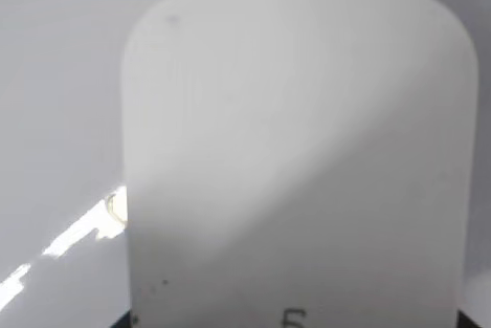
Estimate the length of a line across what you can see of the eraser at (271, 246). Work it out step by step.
Actual size ≈ 6.1 cm
Edges: (129, 246), (464, 246)
Size in pixels = 464 − 129 = 335 px
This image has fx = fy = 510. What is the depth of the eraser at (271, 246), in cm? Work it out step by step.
Distance from the camera = focal length × actual size ÷ size in pixels = 510 × 6.1 ÷ 335 = 9.3 cm
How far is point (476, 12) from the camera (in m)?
0.138
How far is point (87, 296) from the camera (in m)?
0.172
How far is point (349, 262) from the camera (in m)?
0.092
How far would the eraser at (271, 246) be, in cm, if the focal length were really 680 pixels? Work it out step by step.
Distance from the camera = focal length × actual size ÷ size in pixels = 680 × 6.1 ÷ 335 = 12.4 cm
